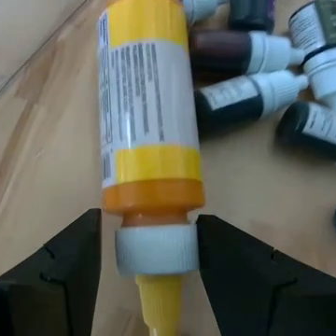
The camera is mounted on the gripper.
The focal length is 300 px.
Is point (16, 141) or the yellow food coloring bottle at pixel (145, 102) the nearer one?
the yellow food coloring bottle at pixel (145, 102)
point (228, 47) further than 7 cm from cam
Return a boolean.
true
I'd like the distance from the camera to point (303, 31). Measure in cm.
13.5 cm
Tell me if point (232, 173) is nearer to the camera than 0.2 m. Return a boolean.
true
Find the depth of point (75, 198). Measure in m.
0.116 m
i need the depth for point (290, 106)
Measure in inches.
5.1 in
